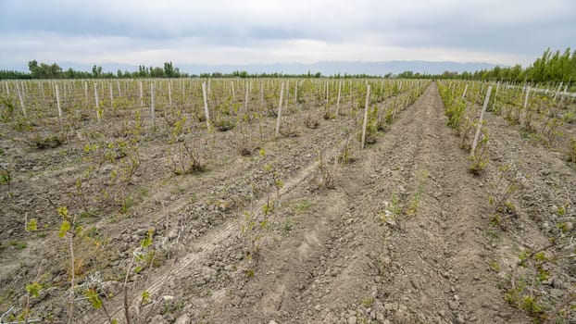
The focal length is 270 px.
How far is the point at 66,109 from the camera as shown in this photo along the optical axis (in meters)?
11.1

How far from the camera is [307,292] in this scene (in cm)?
272

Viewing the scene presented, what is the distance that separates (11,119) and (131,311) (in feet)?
33.9

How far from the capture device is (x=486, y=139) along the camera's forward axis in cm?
469

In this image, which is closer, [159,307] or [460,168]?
[159,307]

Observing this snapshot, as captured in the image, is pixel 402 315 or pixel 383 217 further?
pixel 383 217

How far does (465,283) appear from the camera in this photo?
2816 millimetres

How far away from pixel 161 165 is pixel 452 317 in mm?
5408

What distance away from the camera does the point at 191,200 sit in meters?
4.37

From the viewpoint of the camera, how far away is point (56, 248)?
321 centimetres

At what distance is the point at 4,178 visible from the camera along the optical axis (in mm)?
4074

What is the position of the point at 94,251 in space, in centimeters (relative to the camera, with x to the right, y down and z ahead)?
(-222, 103, 307)

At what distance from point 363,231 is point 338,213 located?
0.66 metres

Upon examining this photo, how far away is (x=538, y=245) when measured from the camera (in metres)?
3.34

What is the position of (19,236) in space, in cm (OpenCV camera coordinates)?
(-345, 96, 344)

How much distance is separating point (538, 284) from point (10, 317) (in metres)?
4.98

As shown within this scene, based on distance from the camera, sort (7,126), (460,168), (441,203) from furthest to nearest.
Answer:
(7,126), (460,168), (441,203)

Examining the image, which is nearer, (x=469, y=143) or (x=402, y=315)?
(x=402, y=315)

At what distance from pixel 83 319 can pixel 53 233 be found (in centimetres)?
172

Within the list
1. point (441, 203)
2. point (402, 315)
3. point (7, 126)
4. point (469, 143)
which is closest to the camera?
point (402, 315)

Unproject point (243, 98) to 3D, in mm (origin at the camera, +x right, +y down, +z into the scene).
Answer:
(-2650, -3743, 15773)

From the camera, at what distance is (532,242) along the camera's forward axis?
339 centimetres

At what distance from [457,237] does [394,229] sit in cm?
87
